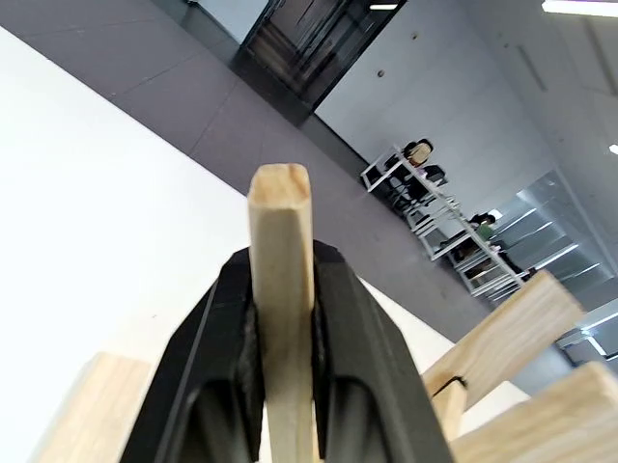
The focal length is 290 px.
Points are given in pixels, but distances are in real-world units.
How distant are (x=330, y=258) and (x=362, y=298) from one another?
0.050 ft

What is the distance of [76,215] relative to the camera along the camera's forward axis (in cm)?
26.9

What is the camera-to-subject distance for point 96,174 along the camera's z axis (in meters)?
0.312

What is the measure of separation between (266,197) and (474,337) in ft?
0.809

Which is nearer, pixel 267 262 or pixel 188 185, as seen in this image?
pixel 267 262

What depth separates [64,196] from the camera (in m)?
0.271

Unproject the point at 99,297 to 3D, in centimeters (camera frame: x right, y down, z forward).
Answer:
(-16.5, 4.6, 23.8)

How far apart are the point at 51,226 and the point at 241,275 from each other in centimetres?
26.2

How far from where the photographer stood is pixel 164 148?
424mm

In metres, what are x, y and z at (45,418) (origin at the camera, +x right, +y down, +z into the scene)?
(-0.154, 0.106, 0.172)

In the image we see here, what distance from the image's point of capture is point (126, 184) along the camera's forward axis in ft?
1.091

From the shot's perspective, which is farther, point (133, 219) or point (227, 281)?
point (133, 219)

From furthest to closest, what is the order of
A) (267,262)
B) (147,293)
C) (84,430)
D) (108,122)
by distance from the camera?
(108,122) > (147,293) > (84,430) > (267,262)

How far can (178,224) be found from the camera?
34.9 cm

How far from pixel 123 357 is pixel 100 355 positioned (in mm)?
15

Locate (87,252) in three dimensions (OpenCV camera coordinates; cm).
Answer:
(-18.7, 0.9, 25.4)

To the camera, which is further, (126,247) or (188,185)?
(188,185)

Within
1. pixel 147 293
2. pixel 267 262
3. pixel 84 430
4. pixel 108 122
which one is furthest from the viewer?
pixel 108 122

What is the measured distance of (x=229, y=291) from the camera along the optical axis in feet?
0.231

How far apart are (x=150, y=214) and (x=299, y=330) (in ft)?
1.036

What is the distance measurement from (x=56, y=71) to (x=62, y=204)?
229mm

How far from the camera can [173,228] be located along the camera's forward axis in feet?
1.113

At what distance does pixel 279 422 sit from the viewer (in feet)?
0.270
